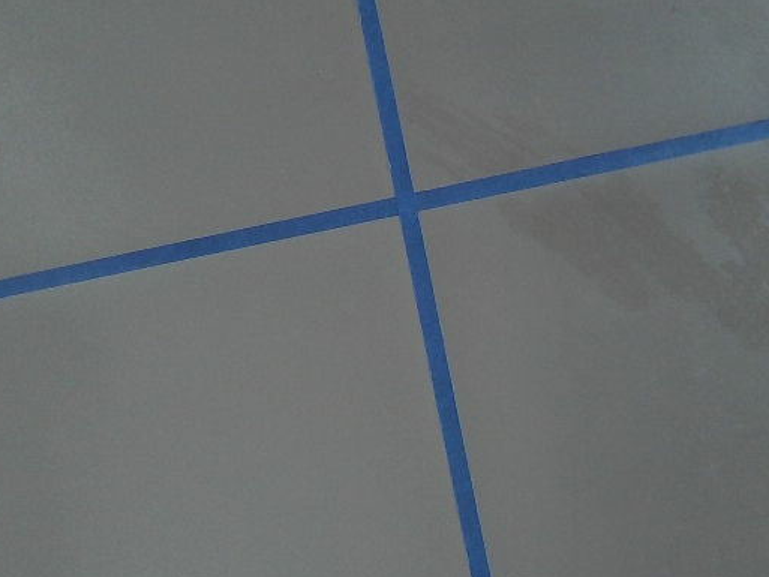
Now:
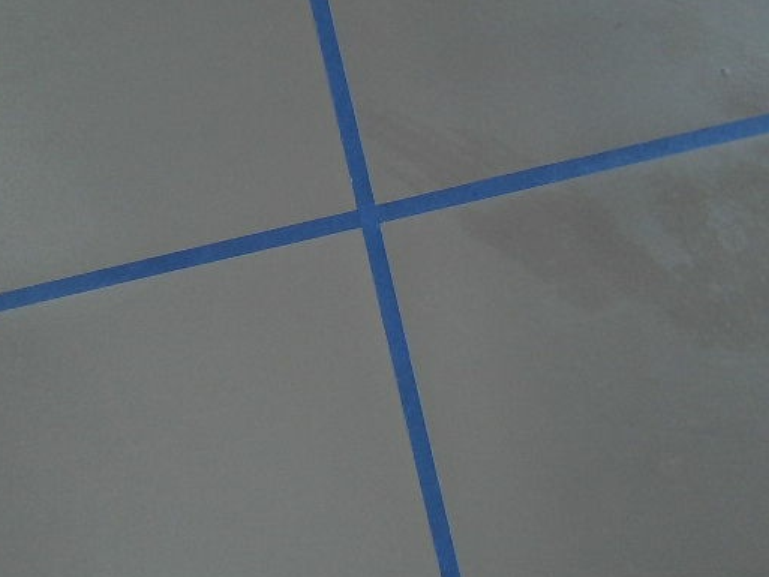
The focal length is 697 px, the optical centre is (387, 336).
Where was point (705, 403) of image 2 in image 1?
[750, 407]
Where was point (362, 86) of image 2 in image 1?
[403, 68]
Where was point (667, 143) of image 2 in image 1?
[720, 135]
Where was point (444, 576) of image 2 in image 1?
[474, 575]
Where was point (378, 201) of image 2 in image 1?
[417, 189]
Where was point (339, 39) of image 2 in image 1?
[381, 19]
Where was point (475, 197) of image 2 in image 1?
[518, 186]
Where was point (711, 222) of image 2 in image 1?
[763, 219]
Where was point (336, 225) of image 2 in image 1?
[373, 212]
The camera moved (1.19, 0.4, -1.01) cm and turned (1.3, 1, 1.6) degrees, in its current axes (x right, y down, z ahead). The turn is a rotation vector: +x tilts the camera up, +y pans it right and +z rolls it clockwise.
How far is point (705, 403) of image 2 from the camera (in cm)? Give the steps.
In image 1: (750, 407)
Lens distortion: small
Corrected for the turn = (750, 407) rotated by (-1.3, -1, -1.6) degrees = (738, 412)
Shift in x = 738 - 705 = 33 px
Pixels from centre = 738 - 387 = 351 px
Depth = (focal length * move right - pixels from centre * move ahead) / shift = (697 * 1.19 - 351 * (-1.01)) / 33 = (829.43 - (-354.51)) / 33 = 1183.94 / 33 = 35.9 cm
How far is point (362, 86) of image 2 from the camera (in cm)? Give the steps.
In image 1: (403, 68)
Lens distortion: small
Corrected for the turn = (403, 68) rotated by (-1.3, -1, -1.6) degrees = (384, 86)
Shift in x = 384 - 362 = 22 px
Pixels from centre = 384 - 387 = -3 px
Depth = (focal length * move right - pixels from centre * move ahead) / shift = (697 * 1.19 - (-3) * (-1.01)) / 22 = (829.43 - 3.03) / 22 = 826.4 / 22 = 37.6 cm
